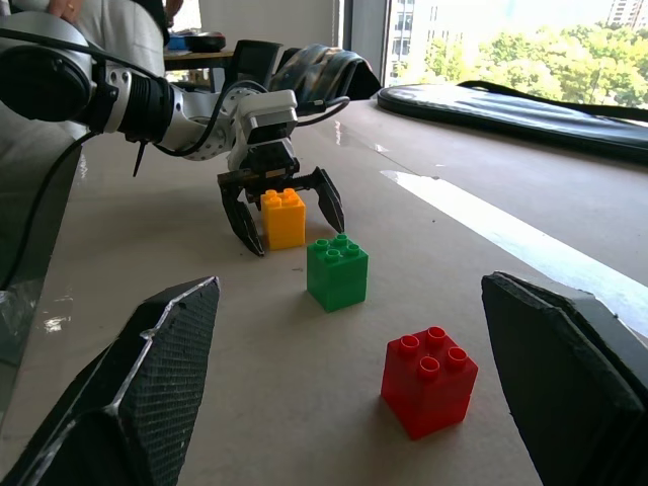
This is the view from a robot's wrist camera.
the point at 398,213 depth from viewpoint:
0.407m
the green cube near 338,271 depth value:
0.264m
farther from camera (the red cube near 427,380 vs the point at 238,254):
The point at 238,254
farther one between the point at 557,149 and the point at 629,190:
The point at 557,149
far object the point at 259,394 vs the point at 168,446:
The point at 259,394
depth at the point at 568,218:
0.397m
